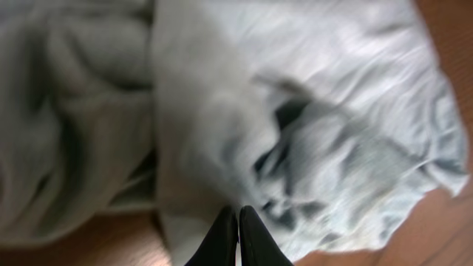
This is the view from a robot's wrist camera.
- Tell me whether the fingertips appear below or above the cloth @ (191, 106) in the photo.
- Below
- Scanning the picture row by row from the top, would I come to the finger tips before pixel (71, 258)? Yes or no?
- Yes
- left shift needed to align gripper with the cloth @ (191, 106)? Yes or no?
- Yes
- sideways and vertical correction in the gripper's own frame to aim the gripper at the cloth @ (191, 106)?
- Left: 21 mm, up: 34 mm
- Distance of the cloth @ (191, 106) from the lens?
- Approximately 111 mm
